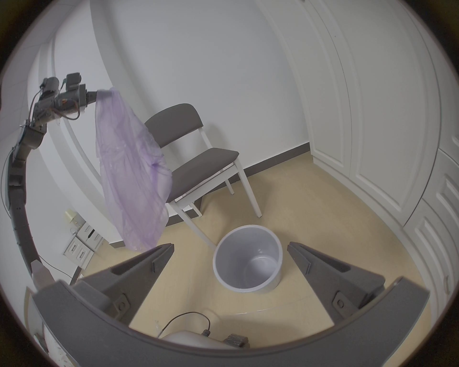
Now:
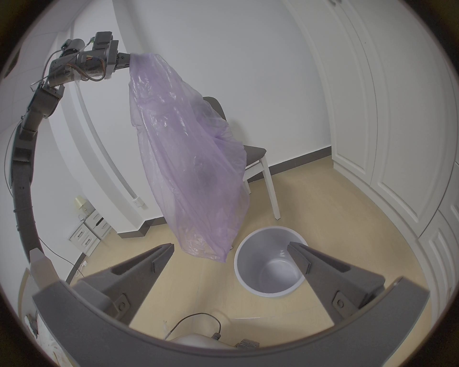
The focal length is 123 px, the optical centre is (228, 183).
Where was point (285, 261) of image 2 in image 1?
[266, 258]
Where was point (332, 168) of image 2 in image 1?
[312, 162]
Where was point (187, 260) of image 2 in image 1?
[177, 263]
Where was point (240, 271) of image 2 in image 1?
[219, 269]
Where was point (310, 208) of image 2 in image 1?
[290, 204]
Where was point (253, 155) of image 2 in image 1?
[225, 159]
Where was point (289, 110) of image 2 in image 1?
[265, 110]
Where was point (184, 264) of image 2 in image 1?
[174, 268]
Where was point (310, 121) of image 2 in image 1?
[287, 119]
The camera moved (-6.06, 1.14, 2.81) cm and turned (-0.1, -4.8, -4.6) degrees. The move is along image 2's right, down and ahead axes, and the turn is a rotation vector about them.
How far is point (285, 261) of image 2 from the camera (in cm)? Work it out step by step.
In image 1: (266, 258)
Lens distortion: too large to triangulate
Depth ≈ 46.7 cm
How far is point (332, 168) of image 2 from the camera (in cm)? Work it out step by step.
In image 1: (312, 162)
Lens distortion: too large to triangulate
Depth ≈ 82.6 cm
